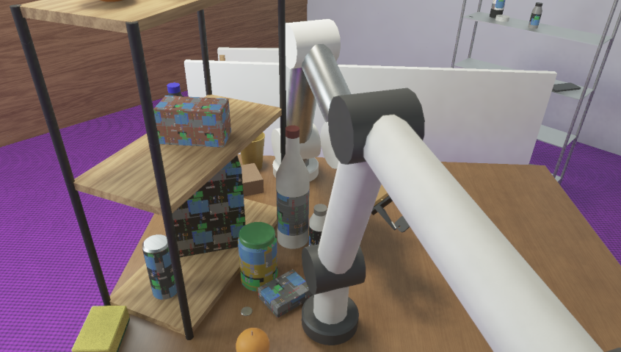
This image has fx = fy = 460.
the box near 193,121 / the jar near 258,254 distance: 11.4 in
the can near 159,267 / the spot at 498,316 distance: 27.4 in
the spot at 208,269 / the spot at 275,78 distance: 27.4 in
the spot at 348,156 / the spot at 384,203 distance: 15.3 in
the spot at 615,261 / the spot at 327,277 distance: 29.6 in
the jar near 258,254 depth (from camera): 36.5 in
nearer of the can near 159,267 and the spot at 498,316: the spot at 498,316
